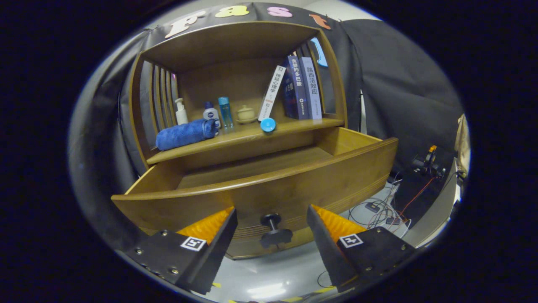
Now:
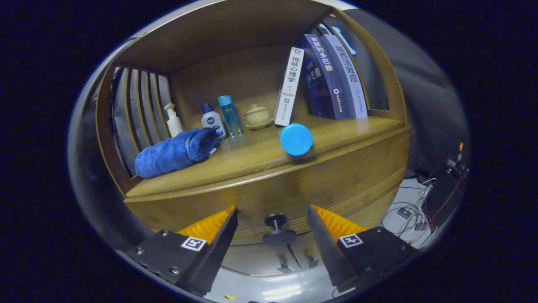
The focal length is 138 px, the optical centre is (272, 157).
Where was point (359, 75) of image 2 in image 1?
[320, 89]
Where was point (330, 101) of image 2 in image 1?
[296, 107]
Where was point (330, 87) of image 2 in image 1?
[297, 97]
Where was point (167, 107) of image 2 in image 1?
[177, 101]
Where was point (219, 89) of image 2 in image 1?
[217, 90]
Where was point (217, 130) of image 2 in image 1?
[216, 122]
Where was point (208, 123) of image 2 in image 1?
[208, 116]
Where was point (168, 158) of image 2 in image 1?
[188, 134]
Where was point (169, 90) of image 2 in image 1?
[177, 86]
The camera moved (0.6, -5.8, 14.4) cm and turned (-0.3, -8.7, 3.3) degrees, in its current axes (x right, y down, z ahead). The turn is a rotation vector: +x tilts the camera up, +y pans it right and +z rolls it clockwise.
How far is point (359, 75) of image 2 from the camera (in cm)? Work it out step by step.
In image 1: (320, 89)
Lens distortion: too large to triangulate
Depth ≈ 20.2 cm
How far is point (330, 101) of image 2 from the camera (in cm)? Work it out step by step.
In image 1: (296, 107)
Lens distortion: too large to triangulate
Depth ≈ 25.3 cm
